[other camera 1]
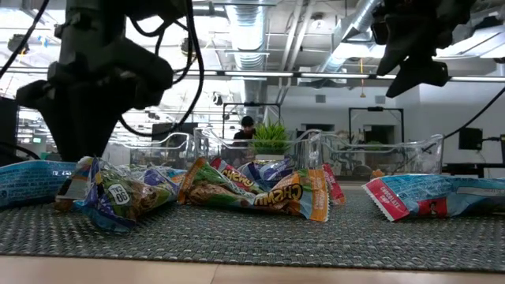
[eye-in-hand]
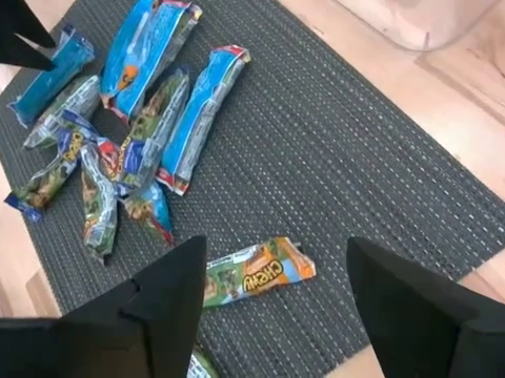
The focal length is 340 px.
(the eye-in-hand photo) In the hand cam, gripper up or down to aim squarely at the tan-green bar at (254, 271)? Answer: Down.
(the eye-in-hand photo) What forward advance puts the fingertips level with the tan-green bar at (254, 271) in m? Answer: 0.116 m.
